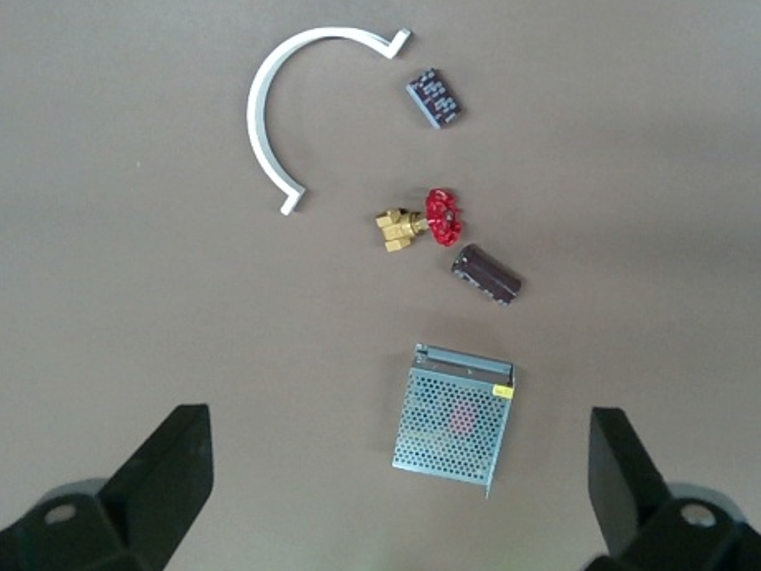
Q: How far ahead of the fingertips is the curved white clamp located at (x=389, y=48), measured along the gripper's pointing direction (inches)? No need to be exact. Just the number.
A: 16
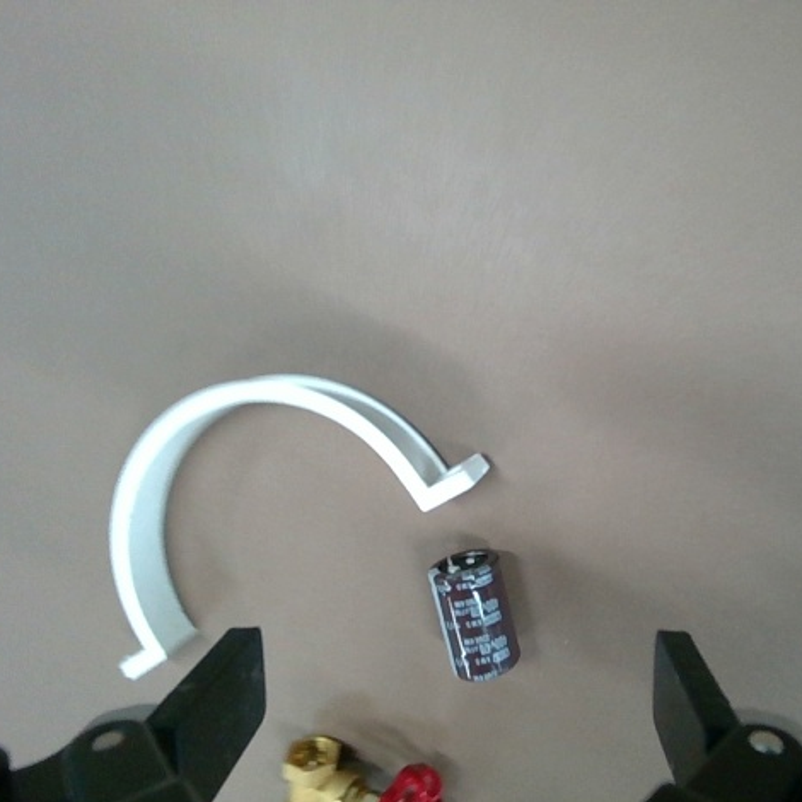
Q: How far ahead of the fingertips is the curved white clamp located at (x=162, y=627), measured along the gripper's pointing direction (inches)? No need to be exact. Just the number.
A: 5
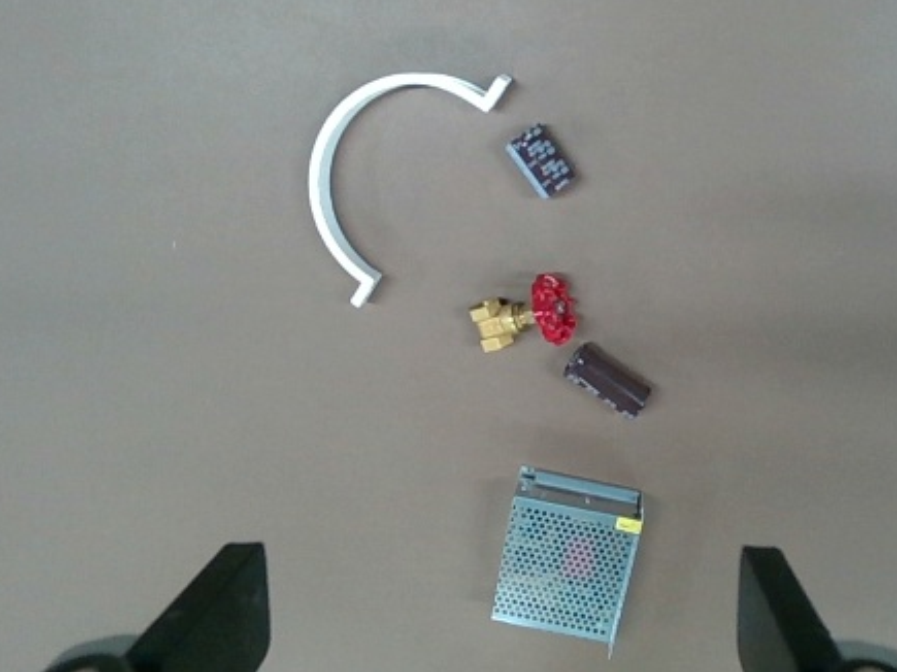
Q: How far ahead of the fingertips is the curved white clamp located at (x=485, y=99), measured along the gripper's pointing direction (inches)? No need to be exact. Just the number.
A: 16
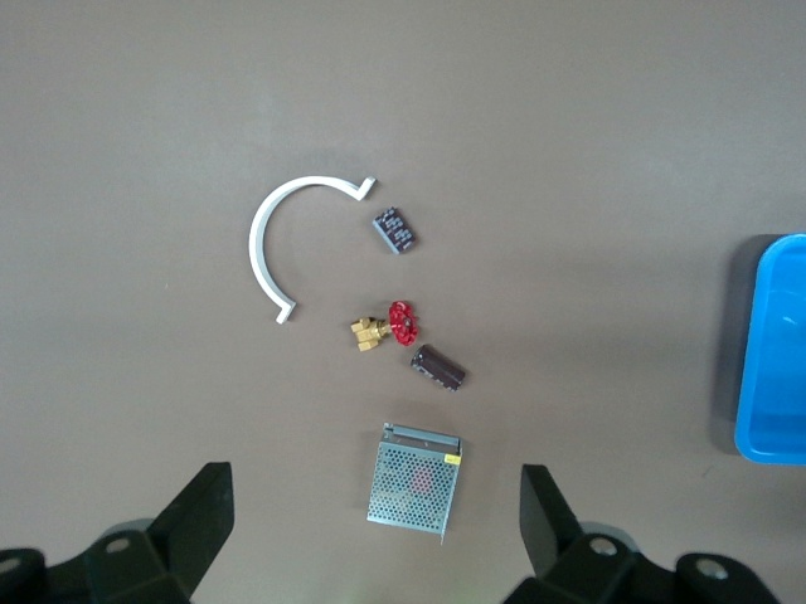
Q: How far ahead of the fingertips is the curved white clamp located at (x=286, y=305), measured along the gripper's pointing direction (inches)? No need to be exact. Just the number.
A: 16
